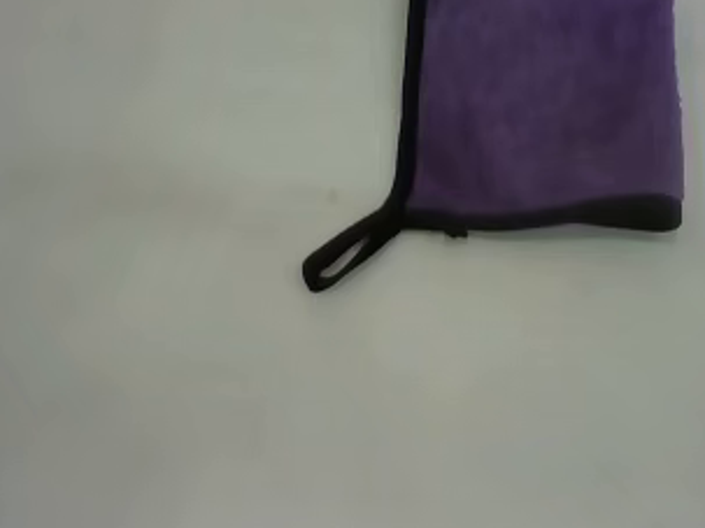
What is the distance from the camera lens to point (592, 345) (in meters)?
0.526

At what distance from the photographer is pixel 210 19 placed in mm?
604

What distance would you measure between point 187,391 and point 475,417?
10.5 cm

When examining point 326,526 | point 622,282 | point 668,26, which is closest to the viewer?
point 326,526

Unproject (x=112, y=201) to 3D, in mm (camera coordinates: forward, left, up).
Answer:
(558, 94, 25)

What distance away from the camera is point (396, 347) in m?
0.525

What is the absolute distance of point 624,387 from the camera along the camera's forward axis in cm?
51.7

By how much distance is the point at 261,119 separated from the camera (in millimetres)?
578

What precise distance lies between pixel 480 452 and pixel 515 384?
3.0cm

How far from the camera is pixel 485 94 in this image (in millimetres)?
564

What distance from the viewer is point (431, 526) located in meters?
0.490

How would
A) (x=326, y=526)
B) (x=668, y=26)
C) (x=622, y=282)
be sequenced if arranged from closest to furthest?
(x=326, y=526) < (x=622, y=282) < (x=668, y=26)

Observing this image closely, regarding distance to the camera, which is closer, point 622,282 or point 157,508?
point 157,508

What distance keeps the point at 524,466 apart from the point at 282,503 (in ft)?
0.284

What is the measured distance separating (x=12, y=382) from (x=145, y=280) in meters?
0.062

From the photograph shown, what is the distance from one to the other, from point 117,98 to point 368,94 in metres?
0.103

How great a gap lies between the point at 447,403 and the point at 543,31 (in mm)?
166

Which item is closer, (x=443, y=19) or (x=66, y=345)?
(x=66, y=345)

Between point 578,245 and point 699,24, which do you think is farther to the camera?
point 699,24

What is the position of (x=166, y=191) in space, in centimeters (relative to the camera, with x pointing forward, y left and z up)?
(56.0, 7.3, 2.9)

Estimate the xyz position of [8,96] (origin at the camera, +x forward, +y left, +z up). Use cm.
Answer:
(58.3, 14.1, 6.9)

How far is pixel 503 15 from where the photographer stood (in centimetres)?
58.1

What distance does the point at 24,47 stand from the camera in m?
0.596
